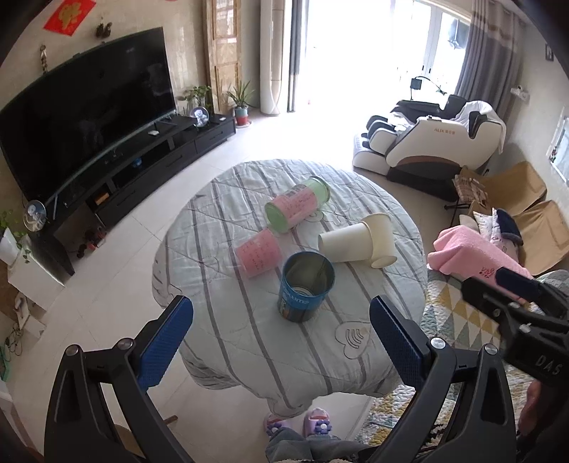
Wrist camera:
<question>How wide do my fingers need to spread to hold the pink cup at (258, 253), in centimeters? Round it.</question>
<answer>7 cm</answer>
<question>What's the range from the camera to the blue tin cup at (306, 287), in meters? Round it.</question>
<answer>0.31 m</answer>
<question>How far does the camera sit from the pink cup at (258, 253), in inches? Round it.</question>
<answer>13 in</answer>
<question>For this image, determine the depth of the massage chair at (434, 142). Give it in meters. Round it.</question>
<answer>1.25 m</answer>
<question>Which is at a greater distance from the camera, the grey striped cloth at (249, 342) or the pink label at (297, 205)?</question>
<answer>the pink label</answer>
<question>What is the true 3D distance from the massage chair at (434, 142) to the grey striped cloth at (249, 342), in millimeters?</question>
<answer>1771 mm</answer>
